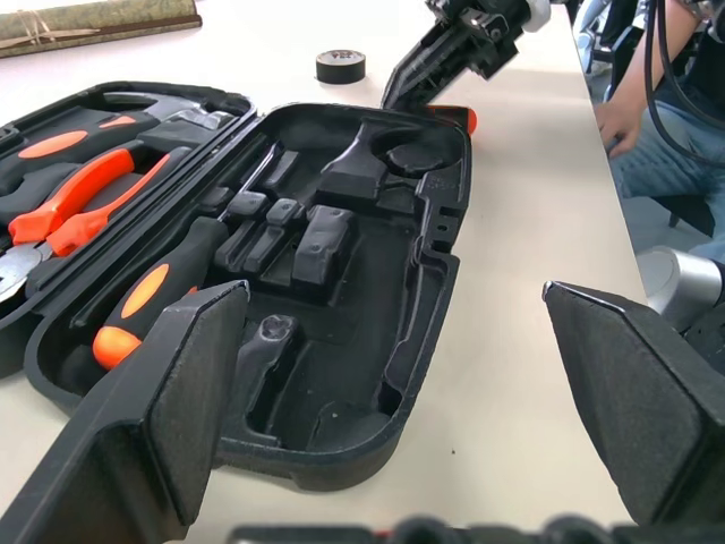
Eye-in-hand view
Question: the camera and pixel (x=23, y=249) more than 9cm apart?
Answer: yes

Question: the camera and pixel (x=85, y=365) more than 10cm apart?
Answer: yes

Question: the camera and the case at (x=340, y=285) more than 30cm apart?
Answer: no

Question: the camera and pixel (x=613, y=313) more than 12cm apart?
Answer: no

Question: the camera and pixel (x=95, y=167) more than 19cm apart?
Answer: yes

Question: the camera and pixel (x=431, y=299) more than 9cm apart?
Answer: yes

